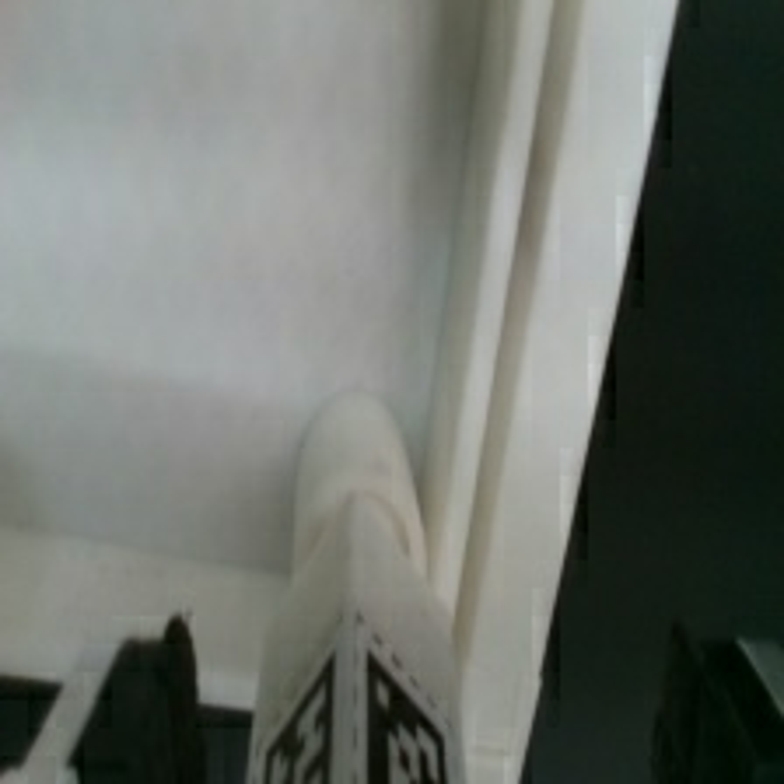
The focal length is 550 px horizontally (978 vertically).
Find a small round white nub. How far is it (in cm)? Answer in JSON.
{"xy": [351, 446], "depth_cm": 13.7}
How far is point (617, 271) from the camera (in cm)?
12.8
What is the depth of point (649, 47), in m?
0.117
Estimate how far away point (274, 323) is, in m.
0.147
